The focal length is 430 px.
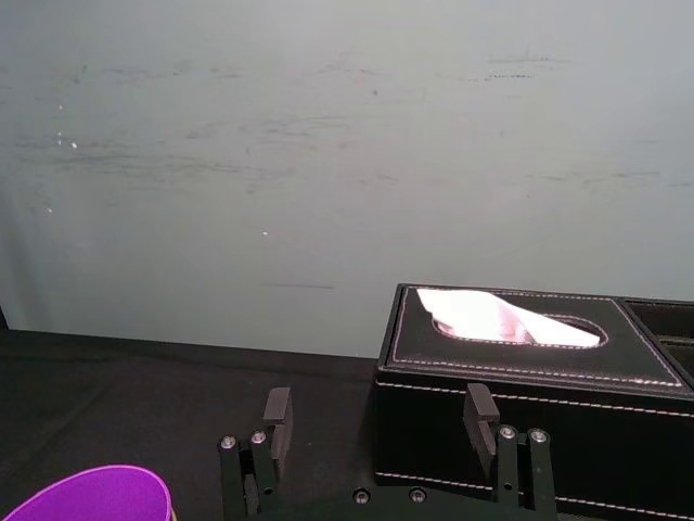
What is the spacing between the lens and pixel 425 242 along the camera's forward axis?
643 millimetres

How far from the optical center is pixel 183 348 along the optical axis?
1.466ft

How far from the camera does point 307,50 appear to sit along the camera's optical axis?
57.3cm

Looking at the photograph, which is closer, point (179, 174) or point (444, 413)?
point (444, 413)

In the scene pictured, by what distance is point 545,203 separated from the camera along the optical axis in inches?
23.26

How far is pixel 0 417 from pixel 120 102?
480 mm

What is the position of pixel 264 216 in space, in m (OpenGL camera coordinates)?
(-0.138, 0.080, -0.675)

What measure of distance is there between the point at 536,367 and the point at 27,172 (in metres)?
0.841

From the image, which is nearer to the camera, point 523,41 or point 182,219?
point 523,41

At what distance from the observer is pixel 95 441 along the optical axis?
13.07 inches

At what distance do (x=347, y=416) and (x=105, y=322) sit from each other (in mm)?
663

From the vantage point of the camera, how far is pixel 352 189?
0.633m

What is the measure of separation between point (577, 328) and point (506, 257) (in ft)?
1.144

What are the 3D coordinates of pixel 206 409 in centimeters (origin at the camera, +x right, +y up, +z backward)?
(-12.3, -12.1, -36.2)

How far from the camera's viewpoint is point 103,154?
2.251ft

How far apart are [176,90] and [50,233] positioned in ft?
1.225

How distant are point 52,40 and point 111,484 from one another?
27.03 inches

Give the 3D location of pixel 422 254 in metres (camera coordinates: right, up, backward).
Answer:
(0.108, 0.019, -0.651)

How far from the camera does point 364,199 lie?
63.6 centimetres

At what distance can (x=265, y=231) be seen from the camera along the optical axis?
68.5 cm

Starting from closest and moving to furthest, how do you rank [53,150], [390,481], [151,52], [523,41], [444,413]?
[444,413] < [390,481] < [523,41] < [151,52] < [53,150]

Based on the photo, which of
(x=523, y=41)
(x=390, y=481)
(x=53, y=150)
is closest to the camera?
(x=390, y=481)

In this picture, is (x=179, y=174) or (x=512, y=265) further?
(x=179, y=174)
